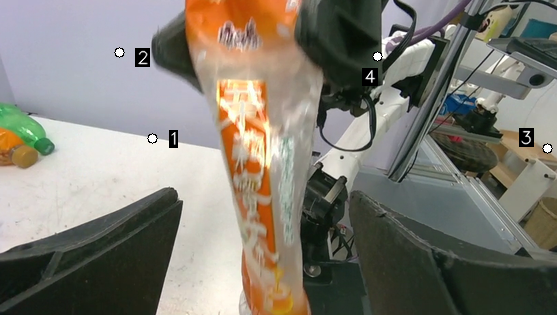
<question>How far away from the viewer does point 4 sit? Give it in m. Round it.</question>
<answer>0.16 m</answer>
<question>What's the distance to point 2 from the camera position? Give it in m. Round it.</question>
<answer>0.69 m</answer>
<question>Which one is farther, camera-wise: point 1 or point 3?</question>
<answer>point 3</answer>
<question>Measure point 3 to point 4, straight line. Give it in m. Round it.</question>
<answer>2.71 m</answer>
